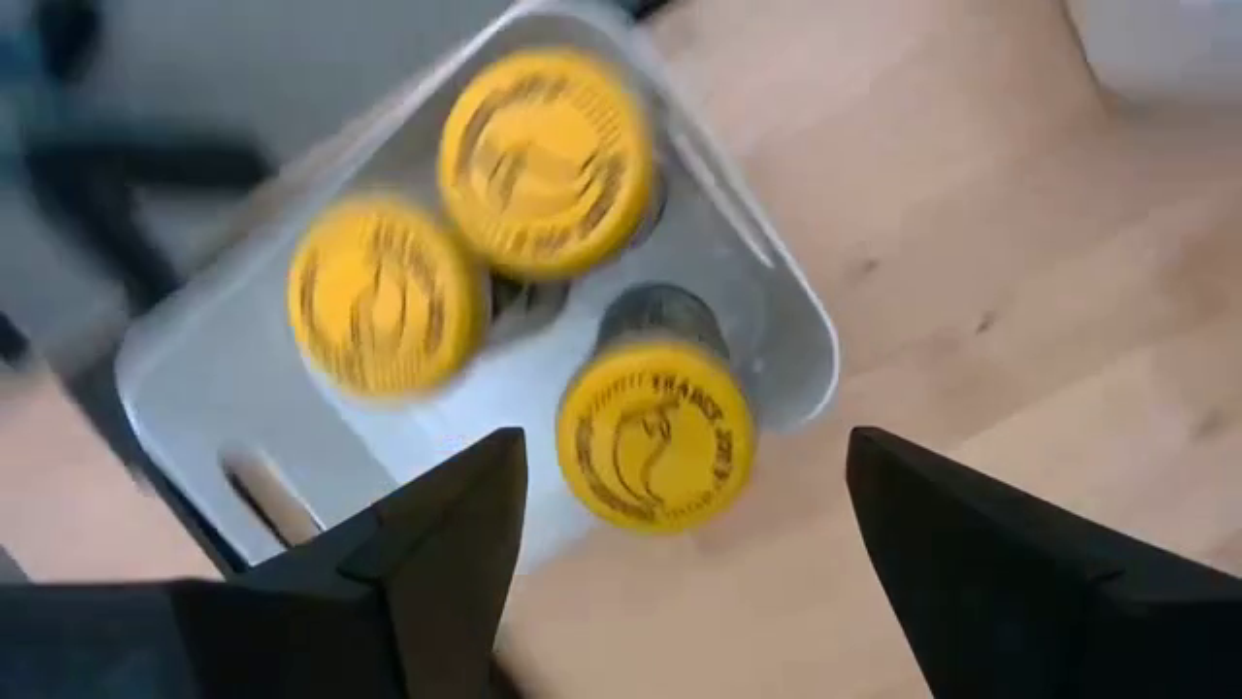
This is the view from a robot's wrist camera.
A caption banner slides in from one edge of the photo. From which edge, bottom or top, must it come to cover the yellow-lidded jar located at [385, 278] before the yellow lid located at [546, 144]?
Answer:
Bottom.
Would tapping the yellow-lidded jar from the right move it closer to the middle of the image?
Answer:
No.
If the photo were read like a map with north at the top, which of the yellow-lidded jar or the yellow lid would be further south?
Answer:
The yellow-lidded jar.
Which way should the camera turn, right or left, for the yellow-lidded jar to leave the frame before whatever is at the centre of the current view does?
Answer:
Right.
